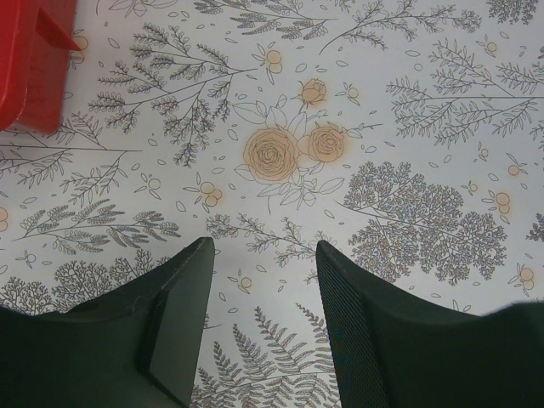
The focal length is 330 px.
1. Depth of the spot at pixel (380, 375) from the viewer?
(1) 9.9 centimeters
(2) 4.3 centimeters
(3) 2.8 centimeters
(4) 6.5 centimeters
4
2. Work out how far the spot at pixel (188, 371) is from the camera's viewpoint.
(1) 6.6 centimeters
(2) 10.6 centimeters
2
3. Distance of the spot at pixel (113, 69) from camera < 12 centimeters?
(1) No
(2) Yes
1
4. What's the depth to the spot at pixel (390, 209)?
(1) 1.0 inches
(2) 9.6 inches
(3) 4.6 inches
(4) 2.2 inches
2
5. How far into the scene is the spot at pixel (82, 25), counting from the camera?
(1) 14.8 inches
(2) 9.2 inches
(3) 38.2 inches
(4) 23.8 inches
2
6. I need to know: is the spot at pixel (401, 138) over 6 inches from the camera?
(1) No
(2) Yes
2
